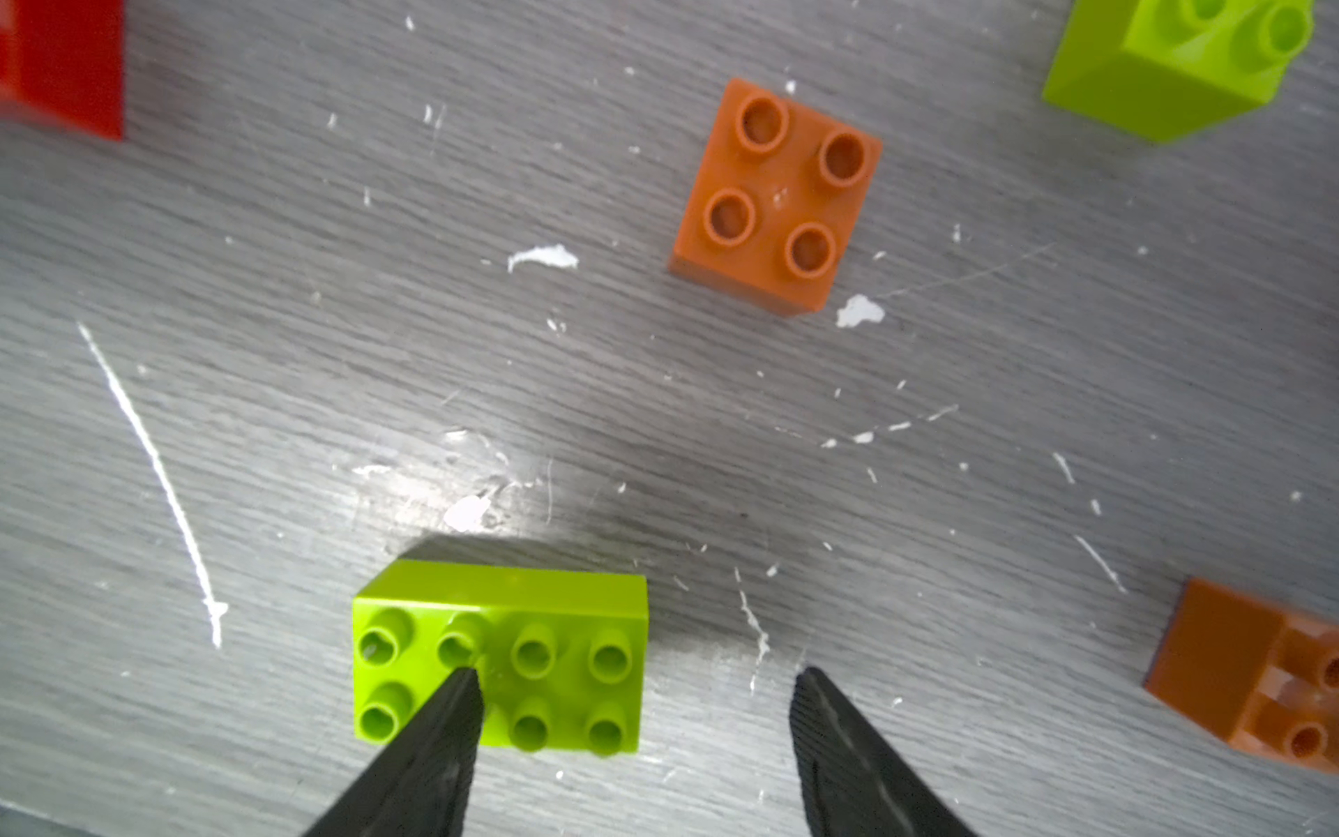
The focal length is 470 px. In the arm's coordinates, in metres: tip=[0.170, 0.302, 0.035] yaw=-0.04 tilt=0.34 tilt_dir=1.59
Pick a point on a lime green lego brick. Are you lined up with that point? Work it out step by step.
Lime green lego brick: at (546, 629)
Where the gripper would land: (648, 672)
Offset right in the picture ≈ -0.021 m
Offset up in the picture ≈ 0.010 m
Picture right, in the arm's axes = (cos(yaw), sin(yaw)) = (cos(-0.04), sin(-0.04)) = (0.999, -0.040)
Picture up, in the arm's axes = (-sin(yaw), cos(yaw)) = (0.040, 0.999)
Move = offset right * picture right + offset up * picture up = -0.021 * (0.999, -0.040) + 0.010 * (0.040, 0.999) = (-0.021, 0.011) m
Target = tip + move = (0.170, 0.302) + (-0.021, 0.011) = (0.149, 0.313) m
Length of the move = sqrt((-0.021)^2 + 0.011^2) = 0.024 m
Lined up (within 0.02 m)? 0.024 >= 0.02, so no
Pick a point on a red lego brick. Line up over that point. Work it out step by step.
Red lego brick: at (788, 164)
Where the gripper would land: (648, 672)
Offset right in the picture ≈ 0.025 m
Offset up in the picture ≈ 0.096 m
Picture right, in the arm's axes = (cos(yaw), sin(yaw)) = (cos(-0.04), sin(-0.04)) = (0.999, -0.040)
Picture up, in the arm's axes = (-sin(yaw), cos(yaw)) = (0.040, 0.999)
Move = offset right * picture right + offset up * picture up = 0.025 * (0.999, -0.040) + 0.096 * (0.040, 0.999) = (0.029, 0.095) m
Target = tip + move = (0.170, 0.302) + (0.029, 0.095) = (0.199, 0.397) m
Length of the move = sqrt(0.029^2 + 0.095^2) = 0.099 m
Lined up to begin with (within 0.02 m)? 0.099 >= 0.02, so no
